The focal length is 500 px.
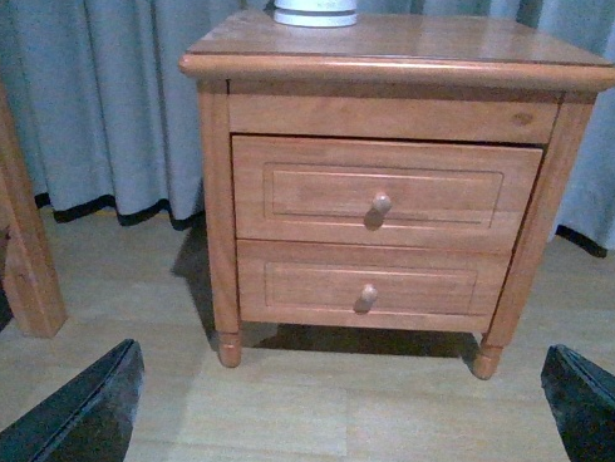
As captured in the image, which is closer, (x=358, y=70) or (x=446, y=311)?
(x=358, y=70)

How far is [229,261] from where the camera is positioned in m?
0.651

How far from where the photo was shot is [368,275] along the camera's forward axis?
2.176ft

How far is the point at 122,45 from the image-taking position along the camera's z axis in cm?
94.8

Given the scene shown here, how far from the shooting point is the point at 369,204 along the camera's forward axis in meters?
0.614

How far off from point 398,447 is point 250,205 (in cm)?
38.3

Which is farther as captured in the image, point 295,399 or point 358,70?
point 295,399

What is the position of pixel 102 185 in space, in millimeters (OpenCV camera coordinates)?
(-483, -108, 1172)

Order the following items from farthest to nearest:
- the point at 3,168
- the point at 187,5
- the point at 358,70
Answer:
the point at 187,5 → the point at 3,168 → the point at 358,70

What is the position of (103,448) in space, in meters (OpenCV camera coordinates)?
(-0.035, 0.037, 0.082)

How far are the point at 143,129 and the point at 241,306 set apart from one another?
21.46 inches

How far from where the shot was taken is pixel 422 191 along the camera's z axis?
605 millimetres

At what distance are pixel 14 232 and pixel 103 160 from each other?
47.0 centimetres

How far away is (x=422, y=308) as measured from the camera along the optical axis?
68.9 centimetres

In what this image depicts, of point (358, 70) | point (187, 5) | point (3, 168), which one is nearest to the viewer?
point (358, 70)

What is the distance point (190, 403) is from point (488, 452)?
42.4 centimetres

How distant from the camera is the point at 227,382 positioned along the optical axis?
76.0cm

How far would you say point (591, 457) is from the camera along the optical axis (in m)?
0.086

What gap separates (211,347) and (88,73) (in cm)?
63.4

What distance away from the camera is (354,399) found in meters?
0.740

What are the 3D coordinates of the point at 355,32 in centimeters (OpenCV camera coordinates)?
(6.2, -25.4, 65.3)

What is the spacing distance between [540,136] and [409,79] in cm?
17.0
